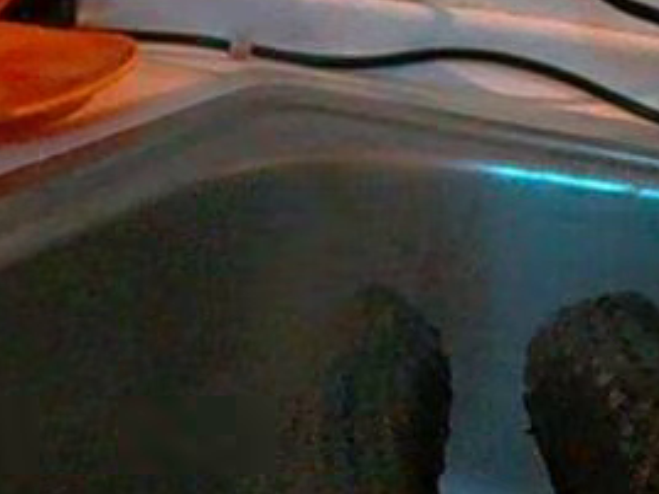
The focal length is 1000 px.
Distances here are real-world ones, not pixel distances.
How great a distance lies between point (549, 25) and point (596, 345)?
0.385m

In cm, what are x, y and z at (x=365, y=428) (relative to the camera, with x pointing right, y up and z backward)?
(0.3, -1.4, -7.4)

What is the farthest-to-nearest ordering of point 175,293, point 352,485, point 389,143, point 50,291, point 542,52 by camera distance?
point 542,52, point 389,143, point 175,293, point 50,291, point 352,485

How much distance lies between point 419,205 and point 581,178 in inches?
2.49

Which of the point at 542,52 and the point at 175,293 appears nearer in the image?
the point at 175,293

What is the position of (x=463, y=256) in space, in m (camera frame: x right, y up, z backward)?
(0.053, -0.004, -0.381)

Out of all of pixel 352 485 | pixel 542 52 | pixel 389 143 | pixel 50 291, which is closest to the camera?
pixel 352 485

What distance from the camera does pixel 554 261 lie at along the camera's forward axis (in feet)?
1.227

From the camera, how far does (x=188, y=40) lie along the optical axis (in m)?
0.487

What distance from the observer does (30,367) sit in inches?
11.00

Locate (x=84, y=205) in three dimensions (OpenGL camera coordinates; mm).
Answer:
(-74, 13, -306)

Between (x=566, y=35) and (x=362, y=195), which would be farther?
(x=566, y=35)

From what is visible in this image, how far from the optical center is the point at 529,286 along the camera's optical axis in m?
0.379

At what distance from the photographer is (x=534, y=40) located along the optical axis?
1.464 feet

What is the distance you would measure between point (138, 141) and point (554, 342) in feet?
0.927

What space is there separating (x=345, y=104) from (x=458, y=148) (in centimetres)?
5.8

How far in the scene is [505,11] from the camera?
0.459 metres

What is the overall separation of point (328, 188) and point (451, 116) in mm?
69

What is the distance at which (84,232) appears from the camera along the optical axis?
11.76 inches

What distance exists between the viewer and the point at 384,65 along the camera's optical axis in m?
0.474

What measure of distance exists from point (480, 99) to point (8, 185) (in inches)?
8.52

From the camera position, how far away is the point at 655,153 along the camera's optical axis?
376 mm

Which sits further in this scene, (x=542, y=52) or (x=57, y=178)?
(x=542, y=52)
